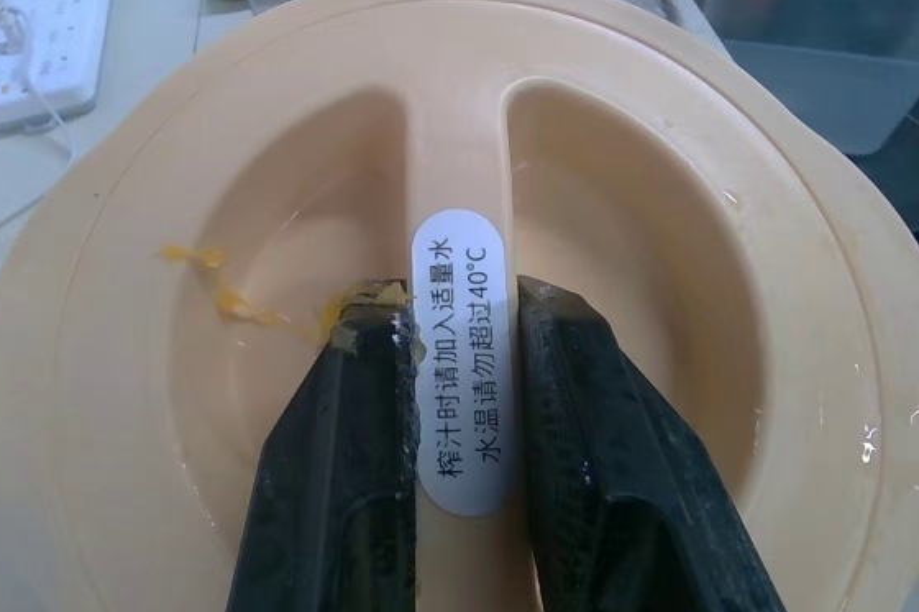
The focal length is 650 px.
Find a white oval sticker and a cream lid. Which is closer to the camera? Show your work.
White oval sticker: pixel (458, 365), depth: about 8.6 cm
Cream lid: pixel (660, 261), depth: about 11.1 cm
Compare the depths: 8.6 < 11.1
Closer: white oval sticker
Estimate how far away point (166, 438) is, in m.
0.092
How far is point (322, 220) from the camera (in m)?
0.117
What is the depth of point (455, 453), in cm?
8.2
